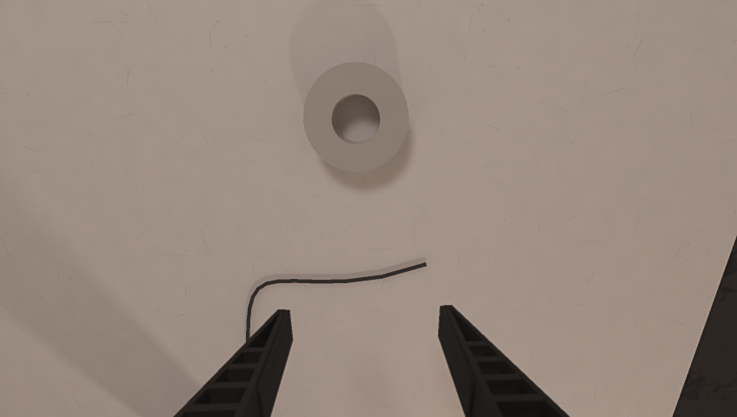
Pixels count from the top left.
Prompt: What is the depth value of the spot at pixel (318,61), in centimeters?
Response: 20.9 cm

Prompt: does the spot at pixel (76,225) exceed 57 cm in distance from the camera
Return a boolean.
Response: False

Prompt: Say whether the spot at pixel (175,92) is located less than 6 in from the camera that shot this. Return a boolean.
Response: False

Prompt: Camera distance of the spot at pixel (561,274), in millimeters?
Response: 255 mm

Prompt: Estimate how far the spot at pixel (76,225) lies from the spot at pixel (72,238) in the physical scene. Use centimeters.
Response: 1.3 cm

